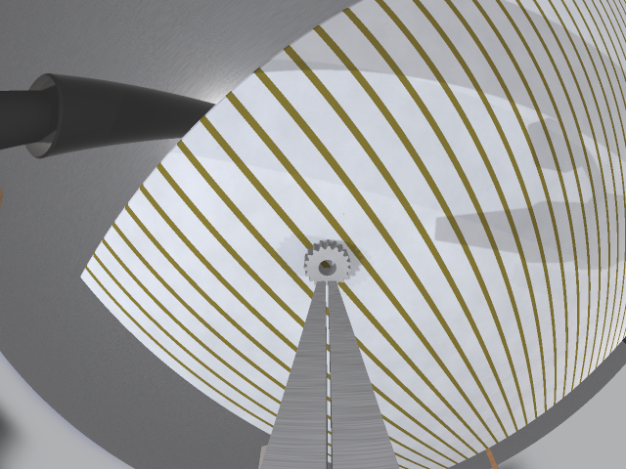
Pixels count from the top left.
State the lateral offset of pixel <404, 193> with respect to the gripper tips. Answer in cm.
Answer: 6.3 cm right or so.
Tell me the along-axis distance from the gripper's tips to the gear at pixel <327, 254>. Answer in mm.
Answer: 93 mm in the pointing direction.
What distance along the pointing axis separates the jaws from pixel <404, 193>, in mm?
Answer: 106 mm from the fingertips.
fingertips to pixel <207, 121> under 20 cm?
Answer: Yep
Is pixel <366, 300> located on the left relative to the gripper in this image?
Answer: Nope
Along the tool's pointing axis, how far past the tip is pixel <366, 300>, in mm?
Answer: Pixel <366, 300> is 110 mm ahead.
